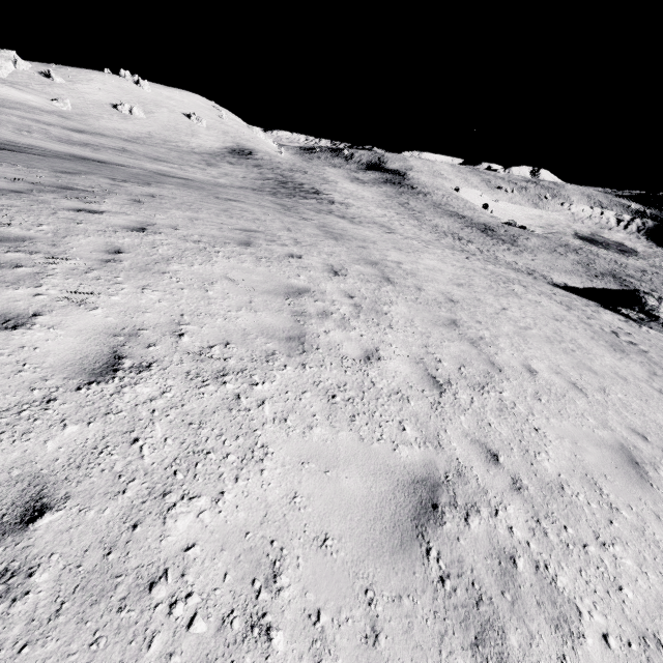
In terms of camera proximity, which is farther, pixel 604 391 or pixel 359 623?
pixel 604 391

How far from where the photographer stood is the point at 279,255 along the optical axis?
303 inches

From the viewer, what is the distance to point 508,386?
19.2 feet

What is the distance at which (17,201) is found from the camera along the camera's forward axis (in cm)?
548

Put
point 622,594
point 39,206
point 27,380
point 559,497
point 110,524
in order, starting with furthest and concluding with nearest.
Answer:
point 39,206, point 559,497, point 622,594, point 27,380, point 110,524

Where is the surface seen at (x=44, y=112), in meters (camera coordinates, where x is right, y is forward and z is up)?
(-59.56, 68.69, 45.40)

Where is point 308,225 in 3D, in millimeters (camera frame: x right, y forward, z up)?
(-998, 14188, 4544)

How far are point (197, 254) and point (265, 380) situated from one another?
137 inches

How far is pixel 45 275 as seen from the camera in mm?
3904

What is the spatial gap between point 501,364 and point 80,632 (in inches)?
277

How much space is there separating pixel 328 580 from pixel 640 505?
430 cm

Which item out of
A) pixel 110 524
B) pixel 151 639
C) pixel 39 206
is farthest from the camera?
pixel 39 206

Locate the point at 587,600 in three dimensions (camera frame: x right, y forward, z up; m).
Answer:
(2.07, 2.67, -2.17)

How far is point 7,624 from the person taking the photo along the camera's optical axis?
5.03ft

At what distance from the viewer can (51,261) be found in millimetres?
4195

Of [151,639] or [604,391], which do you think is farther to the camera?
[604,391]

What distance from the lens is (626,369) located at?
1002 centimetres

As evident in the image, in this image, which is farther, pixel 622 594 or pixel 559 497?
pixel 559 497

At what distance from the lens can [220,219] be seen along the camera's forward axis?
30.7 ft

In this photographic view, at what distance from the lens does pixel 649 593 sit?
2.95 m

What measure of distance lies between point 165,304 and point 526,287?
2305cm

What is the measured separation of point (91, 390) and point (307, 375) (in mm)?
2099

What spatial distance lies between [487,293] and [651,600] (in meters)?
12.0
